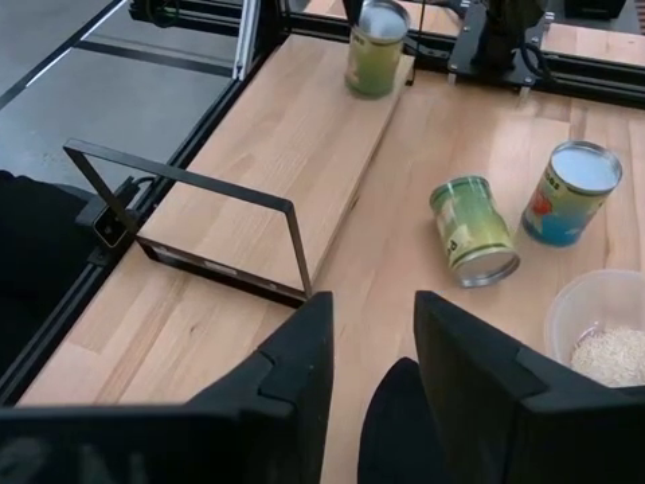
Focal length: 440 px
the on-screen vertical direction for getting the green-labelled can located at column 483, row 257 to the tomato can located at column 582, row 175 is up
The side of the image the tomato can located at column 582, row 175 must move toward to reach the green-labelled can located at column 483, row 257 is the left.
